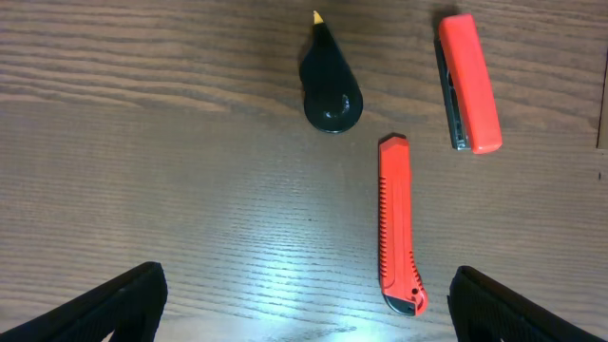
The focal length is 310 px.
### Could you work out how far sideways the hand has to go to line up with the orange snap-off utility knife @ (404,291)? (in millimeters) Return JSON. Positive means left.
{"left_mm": -81}

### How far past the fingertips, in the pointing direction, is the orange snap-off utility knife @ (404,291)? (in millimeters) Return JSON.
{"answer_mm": 113}

